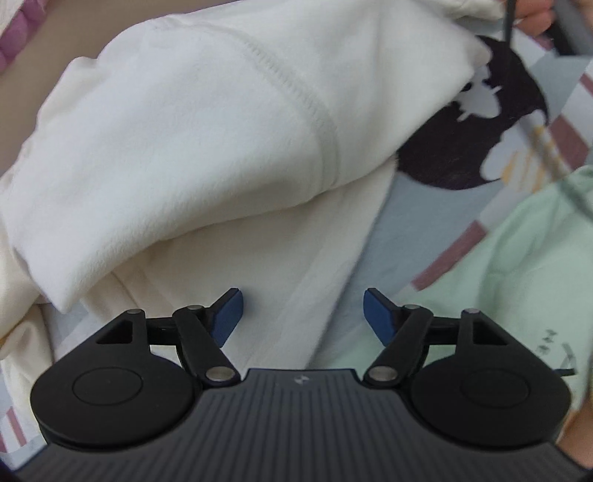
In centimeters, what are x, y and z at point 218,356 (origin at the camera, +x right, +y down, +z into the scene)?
(-2.3, 3.2, 7.0)

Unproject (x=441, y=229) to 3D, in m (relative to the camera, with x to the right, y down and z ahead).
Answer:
(0.079, -0.006, 0.143)

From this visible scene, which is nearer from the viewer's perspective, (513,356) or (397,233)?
(513,356)

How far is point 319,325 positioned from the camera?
14.0 cm

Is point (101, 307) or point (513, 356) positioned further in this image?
point (101, 307)

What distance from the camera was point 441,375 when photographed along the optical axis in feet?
0.186

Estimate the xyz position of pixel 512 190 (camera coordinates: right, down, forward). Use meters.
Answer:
(0.136, -0.032, 0.139)

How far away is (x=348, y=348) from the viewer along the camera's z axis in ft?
0.446

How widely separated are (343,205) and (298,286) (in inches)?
2.00

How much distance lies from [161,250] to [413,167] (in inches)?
6.46

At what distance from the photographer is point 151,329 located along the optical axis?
0.086 m

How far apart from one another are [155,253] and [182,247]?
0.069 feet

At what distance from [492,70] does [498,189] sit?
13.0 cm

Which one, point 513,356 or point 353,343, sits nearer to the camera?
point 513,356

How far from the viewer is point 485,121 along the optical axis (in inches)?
6.12

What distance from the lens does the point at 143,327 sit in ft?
0.262

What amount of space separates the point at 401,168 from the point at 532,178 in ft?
0.328

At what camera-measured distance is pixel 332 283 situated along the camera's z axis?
14.4 centimetres

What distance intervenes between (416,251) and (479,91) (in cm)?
14.7

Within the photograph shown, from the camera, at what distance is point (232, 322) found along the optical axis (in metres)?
0.129

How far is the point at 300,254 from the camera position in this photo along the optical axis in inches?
5.92
